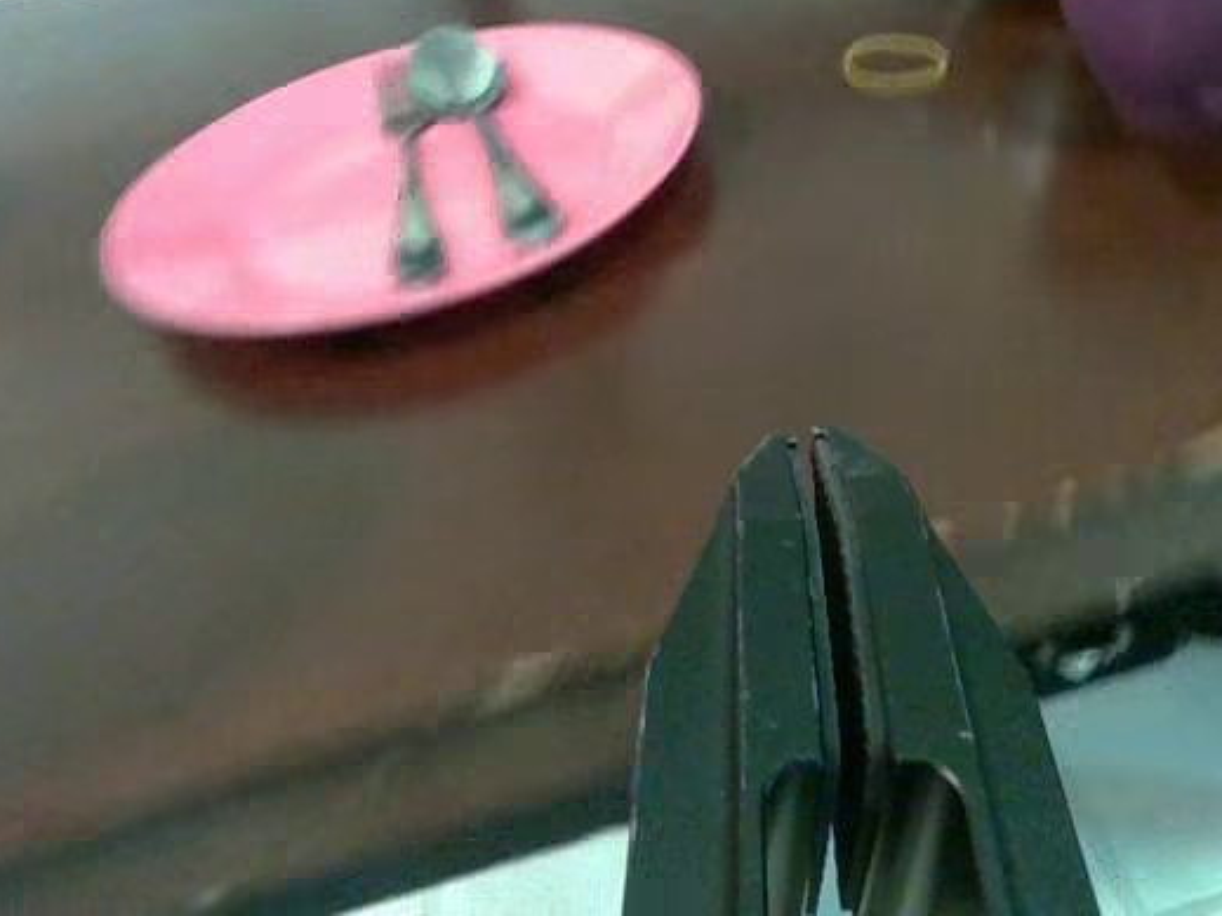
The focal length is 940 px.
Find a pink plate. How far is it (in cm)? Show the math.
Pixel: (255, 231)
Endpoints: (101, 246), (698, 119)
Size in the image = sqrt((698 - 101)^2 + (246 - 119)^2) = 610 px
Real size ≈ 22.4 cm
Distance from the camera = focal length * real size / size in the image = 940 * 22.4 / 610 = 34.5 cm
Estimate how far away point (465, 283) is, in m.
0.305
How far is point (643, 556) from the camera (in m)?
0.226
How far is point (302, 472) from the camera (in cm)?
26.9
